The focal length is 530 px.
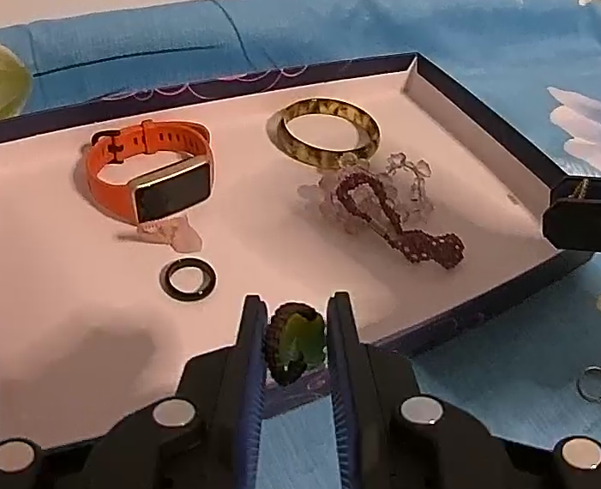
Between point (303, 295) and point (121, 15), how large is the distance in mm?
230

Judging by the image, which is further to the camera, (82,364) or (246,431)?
(82,364)

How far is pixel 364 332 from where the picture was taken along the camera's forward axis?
22.1 cm

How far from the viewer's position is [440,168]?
12.04 inches

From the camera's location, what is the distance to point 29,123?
0.251 meters

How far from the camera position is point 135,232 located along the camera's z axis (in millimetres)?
240

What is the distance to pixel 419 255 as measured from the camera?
251 mm

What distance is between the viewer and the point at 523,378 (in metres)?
0.211

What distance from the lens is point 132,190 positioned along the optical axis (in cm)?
22.7

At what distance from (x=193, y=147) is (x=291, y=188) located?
0.058m

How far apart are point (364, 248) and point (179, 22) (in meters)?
0.205

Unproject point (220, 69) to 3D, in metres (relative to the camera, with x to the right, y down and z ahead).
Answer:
(-0.057, -0.123, 0.356)

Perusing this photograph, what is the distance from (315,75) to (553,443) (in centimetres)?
25.0

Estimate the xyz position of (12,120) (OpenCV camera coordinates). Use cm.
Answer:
(-15.4, -6.2, 24.6)

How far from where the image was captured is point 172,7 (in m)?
0.331

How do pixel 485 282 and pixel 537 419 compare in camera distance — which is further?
pixel 485 282

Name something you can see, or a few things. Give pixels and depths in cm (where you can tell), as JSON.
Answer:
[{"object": "green stone ring", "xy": [295, 342]}, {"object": "black ring", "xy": [190, 280]}, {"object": "orange watch", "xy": [147, 182], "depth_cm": 23.1}, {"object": "yellow-green bangle", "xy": [327, 135]}, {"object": "silver ring", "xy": [597, 383]}]

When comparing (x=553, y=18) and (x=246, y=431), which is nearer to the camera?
(x=246, y=431)
